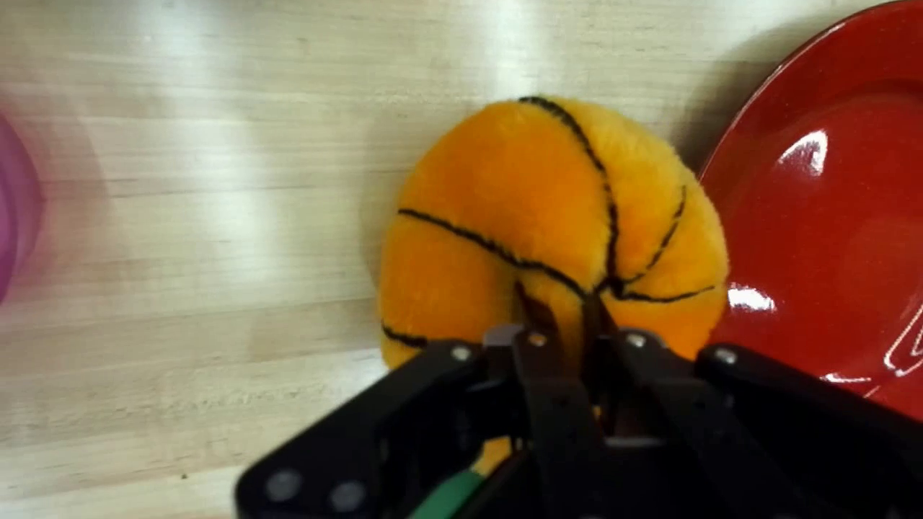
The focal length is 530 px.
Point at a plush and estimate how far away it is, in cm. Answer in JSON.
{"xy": [556, 206], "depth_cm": 15.1}
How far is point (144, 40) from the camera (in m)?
0.197
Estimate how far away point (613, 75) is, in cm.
24.3
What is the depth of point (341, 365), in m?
0.250
